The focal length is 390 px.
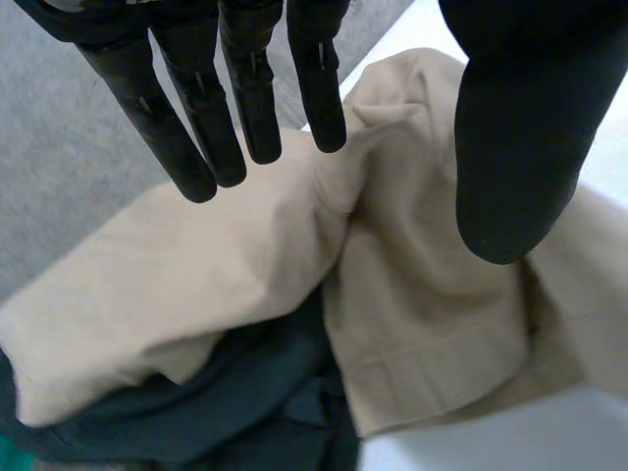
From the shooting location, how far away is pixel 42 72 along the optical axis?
0.492 metres

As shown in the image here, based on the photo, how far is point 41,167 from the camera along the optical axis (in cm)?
52.0

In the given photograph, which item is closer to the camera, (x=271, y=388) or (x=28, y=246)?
(x=271, y=388)

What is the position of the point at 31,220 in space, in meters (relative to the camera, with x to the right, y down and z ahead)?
(-0.394, -0.026, 0.531)

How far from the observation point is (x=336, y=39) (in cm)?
64.6

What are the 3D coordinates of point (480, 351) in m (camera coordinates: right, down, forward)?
(0.085, 0.058, 0.197)

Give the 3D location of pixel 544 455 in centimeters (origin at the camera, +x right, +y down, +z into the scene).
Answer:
(9.8, 9.3, 16.4)

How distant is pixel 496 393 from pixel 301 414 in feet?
0.362

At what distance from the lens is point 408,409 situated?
0.201 m

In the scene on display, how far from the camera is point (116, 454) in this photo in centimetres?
22.6

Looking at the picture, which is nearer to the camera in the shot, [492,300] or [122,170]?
[492,300]

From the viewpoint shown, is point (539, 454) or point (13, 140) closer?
point (539, 454)

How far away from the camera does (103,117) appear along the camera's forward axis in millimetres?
535

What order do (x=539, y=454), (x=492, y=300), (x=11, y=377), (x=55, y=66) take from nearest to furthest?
(x=539, y=454) → (x=492, y=300) → (x=11, y=377) → (x=55, y=66)

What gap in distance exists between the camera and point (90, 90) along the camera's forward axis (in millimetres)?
520

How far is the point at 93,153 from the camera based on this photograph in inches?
21.34

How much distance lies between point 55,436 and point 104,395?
0.045 metres

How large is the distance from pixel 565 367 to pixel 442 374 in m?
0.056

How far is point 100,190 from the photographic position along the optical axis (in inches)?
21.99

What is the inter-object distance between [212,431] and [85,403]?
8.3 centimetres

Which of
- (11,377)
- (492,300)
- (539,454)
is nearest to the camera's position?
(539,454)

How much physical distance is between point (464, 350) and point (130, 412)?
196 millimetres

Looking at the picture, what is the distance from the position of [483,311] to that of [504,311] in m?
0.010
